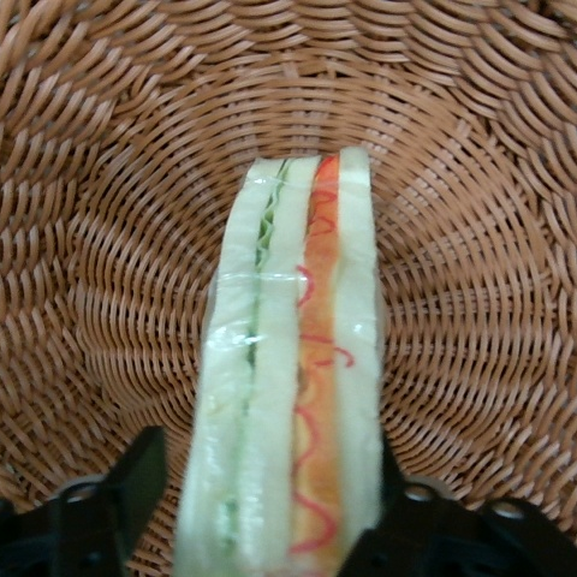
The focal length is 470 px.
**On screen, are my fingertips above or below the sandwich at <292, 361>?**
below

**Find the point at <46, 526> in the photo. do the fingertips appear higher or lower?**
higher

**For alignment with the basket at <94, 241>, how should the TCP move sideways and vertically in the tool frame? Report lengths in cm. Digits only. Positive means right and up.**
(-8.0, +6.8)

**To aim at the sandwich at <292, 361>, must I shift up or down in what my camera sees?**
up

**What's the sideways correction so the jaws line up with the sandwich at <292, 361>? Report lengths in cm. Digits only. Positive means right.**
+1.0

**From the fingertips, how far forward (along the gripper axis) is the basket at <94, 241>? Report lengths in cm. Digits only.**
5.8

